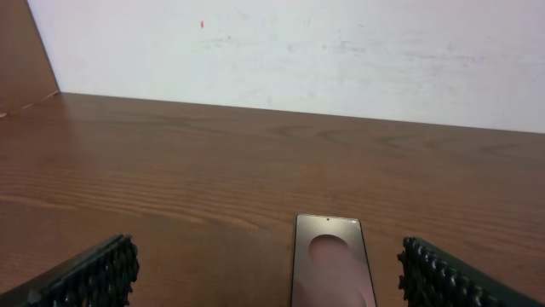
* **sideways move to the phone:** right: 6 cm
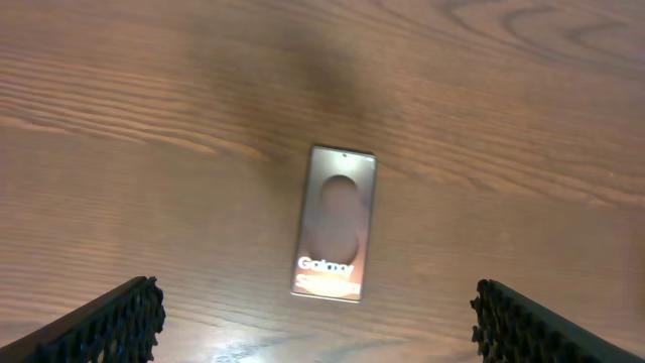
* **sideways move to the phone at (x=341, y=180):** right: 2 cm
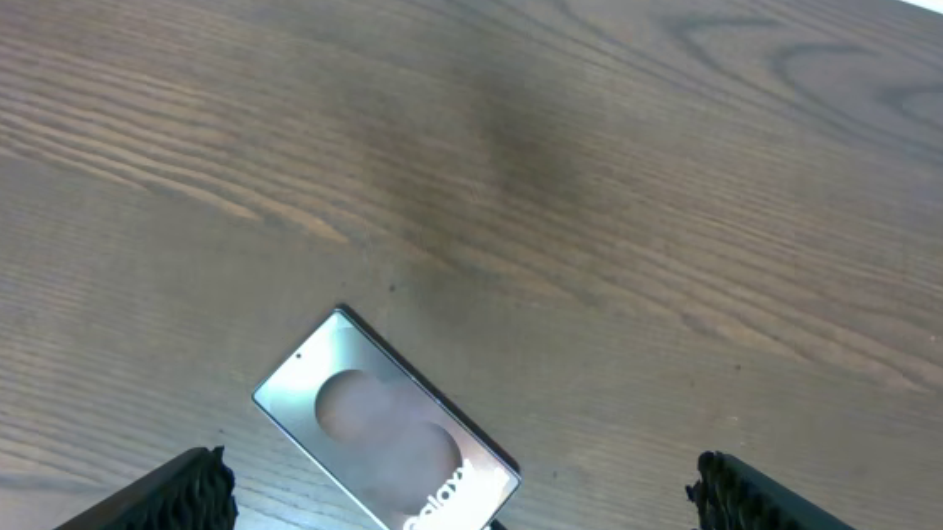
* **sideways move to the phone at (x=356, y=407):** left: 7 cm
